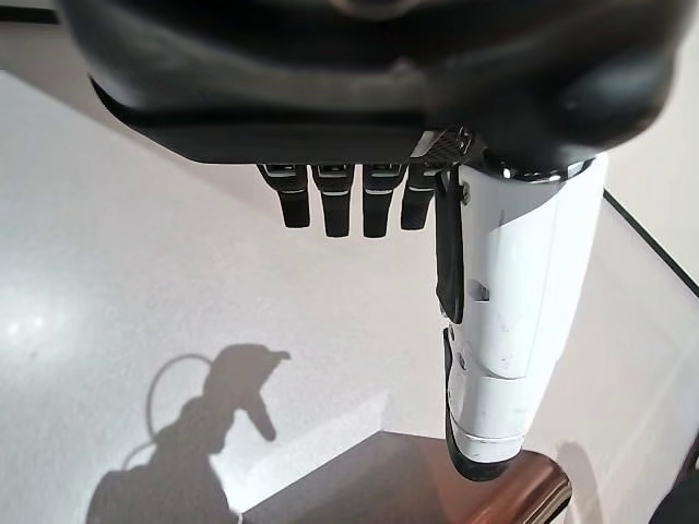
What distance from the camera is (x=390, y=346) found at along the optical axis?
2.378 feet

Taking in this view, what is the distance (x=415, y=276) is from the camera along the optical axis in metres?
0.831

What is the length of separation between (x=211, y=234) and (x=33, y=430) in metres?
0.377

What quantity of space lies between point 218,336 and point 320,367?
0.608 ft

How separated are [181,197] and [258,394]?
0.400m

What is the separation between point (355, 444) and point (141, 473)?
0.319 m

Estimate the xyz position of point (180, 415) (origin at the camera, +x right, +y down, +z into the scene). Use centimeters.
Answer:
(-26.7, 23.7, 53.6)

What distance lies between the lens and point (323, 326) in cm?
68.7

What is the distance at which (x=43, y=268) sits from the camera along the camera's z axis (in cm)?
55.1

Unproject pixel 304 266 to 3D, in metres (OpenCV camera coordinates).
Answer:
(-0.112, 0.019, 0.727)

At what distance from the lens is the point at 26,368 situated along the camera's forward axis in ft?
1.611

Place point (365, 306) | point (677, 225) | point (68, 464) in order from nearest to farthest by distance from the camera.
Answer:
1. point (68, 464)
2. point (365, 306)
3. point (677, 225)

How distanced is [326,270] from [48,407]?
0.473m

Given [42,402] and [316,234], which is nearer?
[42,402]

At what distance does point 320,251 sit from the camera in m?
0.759

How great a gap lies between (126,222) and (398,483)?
2.159 ft

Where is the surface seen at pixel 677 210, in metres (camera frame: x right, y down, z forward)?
(1.161, -0.174, 1.293)

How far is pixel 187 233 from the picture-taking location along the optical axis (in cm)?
66.5

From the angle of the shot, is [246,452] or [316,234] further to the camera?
[316,234]

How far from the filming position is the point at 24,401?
47.5cm

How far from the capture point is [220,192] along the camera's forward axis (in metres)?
0.730

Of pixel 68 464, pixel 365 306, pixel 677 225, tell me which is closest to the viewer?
pixel 68 464

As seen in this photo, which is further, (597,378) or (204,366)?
(597,378)
